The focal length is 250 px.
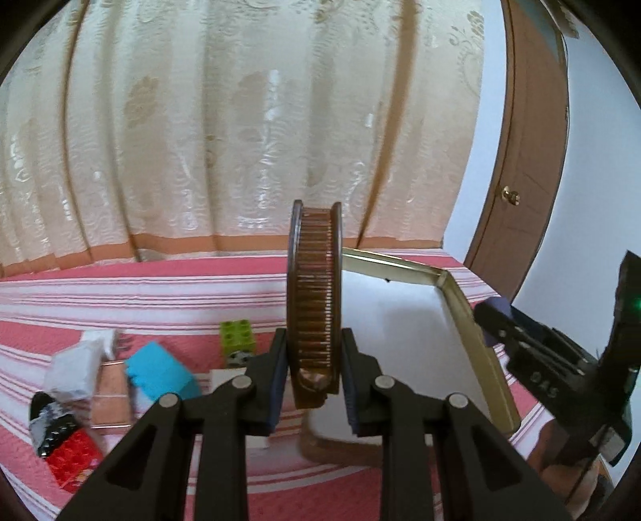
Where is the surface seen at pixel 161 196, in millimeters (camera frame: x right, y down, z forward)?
(-233, -119, 309)

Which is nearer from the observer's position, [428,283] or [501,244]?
[428,283]

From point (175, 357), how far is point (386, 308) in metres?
0.27

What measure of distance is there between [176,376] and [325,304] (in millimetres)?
153

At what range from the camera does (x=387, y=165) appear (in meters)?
0.39

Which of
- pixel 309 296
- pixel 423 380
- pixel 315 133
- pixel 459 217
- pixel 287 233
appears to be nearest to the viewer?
pixel 309 296

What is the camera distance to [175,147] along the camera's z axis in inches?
10.50

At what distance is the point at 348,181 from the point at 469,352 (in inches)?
12.88

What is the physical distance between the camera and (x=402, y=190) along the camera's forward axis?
1.408ft

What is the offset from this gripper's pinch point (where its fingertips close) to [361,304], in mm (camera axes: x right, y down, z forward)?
(66, 7, 198)

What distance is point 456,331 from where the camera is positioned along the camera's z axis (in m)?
0.30

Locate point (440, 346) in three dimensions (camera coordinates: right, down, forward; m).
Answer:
(0.162, 0.092, 0.273)

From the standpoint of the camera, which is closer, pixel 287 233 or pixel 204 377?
pixel 204 377

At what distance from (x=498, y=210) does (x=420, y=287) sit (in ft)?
2.06

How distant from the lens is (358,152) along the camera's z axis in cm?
36.4

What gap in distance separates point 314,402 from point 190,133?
34.3 centimetres

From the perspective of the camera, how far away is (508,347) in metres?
0.12

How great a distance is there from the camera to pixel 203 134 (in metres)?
0.28

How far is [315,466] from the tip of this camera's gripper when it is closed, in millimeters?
118

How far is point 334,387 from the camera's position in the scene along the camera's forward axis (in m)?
0.11

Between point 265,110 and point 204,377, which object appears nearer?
point 204,377

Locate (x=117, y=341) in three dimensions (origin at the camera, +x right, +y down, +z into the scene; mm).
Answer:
(-213, 73, 195)

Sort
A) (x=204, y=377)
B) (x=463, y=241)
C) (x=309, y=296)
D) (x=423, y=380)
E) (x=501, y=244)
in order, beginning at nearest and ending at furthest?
(x=309, y=296) → (x=204, y=377) → (x=423, y=380) → (x=463, y=241) → (x=501, y=244)

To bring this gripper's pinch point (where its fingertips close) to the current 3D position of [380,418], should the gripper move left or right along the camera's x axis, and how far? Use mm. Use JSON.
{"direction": "right", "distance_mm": 22}

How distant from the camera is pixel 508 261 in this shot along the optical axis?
89.1 centimetres

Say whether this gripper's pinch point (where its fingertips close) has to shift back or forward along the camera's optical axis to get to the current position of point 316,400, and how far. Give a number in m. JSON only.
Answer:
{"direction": "back", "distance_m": 0.021}

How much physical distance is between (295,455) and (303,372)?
0.11 meters
